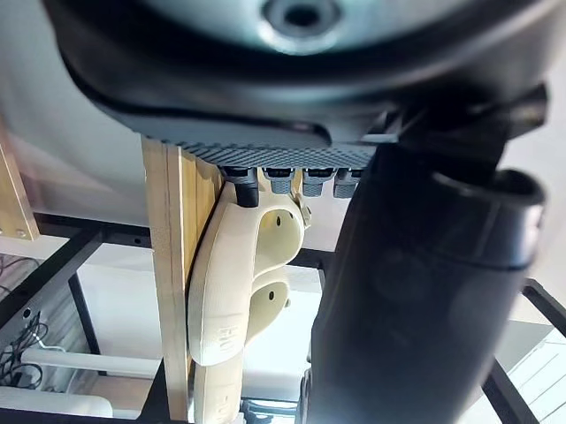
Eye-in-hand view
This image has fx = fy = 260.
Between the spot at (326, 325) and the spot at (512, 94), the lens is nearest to the spot at (512, 94).
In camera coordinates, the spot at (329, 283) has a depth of 7.0 cm.
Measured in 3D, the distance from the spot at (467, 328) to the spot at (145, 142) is 9.7 cm.
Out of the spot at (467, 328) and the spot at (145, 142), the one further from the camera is the spot at (145, 142).
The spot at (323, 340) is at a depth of 6.7 cm.
